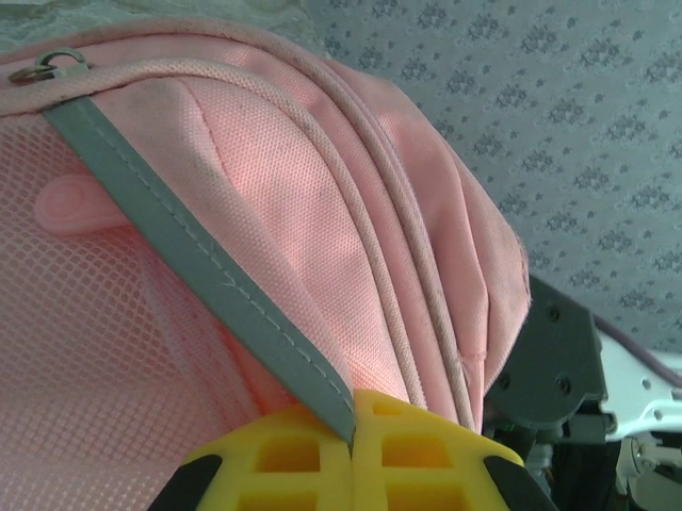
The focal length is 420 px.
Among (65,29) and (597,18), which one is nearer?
(65,29)

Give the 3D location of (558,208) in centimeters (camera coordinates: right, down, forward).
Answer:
(36.4, -8.2, 71.2)

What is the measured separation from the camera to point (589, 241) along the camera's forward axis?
27.96 inches

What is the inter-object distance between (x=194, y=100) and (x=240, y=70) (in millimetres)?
15

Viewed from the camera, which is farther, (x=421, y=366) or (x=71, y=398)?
(x=421, y=366)

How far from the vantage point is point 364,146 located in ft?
0.383

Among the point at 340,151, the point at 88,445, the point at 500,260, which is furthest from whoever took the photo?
the point at 500,260

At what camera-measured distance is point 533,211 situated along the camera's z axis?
2.411 feet

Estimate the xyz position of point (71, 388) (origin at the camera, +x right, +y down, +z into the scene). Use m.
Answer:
(-0.060, 0.029, 0.091)

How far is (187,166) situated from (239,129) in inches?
0.68

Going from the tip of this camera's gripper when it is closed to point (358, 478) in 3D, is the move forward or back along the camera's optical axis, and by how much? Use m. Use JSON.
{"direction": "back", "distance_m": 0.035}

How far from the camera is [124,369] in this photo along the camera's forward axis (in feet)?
0.304

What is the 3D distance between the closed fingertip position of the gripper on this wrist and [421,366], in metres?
0.031

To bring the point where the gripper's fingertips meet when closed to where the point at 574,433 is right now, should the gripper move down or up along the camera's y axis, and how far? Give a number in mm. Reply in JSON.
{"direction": "down", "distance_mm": 60}

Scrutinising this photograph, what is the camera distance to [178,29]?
0.109 meters

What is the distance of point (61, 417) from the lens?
0.090m

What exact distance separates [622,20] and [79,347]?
0.728 meters

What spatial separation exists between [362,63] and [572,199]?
443 millimetres

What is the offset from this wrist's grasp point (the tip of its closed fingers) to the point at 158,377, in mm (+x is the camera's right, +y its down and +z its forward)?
(-43, -8, 0)

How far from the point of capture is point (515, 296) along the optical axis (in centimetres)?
15.1

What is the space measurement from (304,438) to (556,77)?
71.5cm

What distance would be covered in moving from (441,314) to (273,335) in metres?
0.062

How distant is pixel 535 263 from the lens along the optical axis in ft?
2.538

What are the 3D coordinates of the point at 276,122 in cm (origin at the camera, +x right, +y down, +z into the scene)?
(-1.7, -3.3, 10.4)

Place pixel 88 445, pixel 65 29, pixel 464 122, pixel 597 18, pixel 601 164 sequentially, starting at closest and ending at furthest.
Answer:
pixel 88 445 < pixel 65 29 < pixel 597 18 < pixel 601 164 < pixel 464 122

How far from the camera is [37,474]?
0.087 metres

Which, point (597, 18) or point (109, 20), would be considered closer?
point (109, 20)
